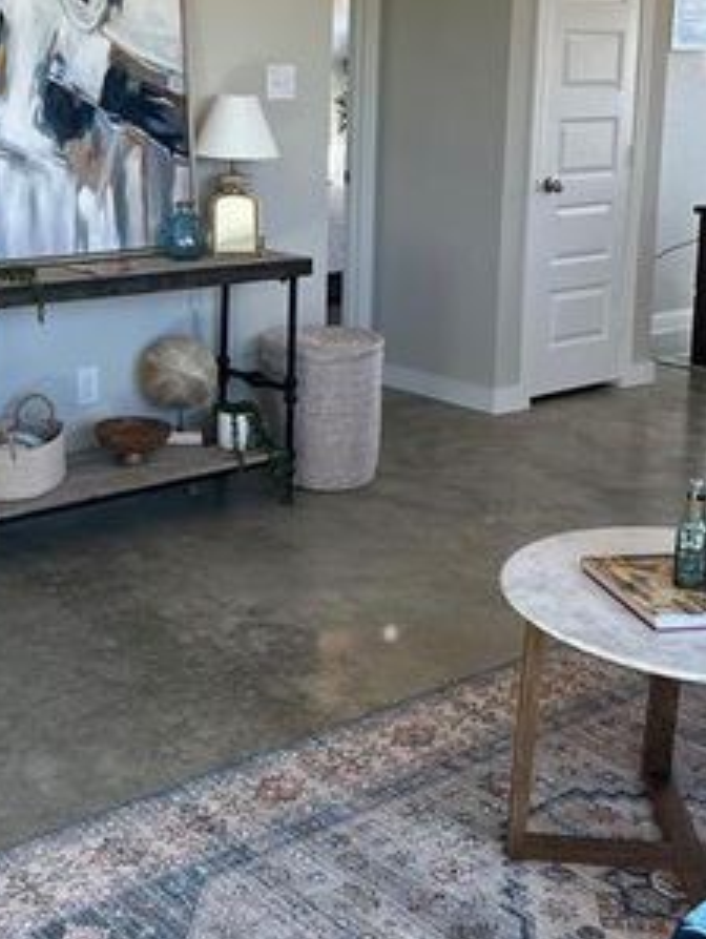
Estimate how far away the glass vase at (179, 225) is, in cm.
420.1
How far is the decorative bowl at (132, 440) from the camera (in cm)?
411.3
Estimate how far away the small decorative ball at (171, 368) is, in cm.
439.1
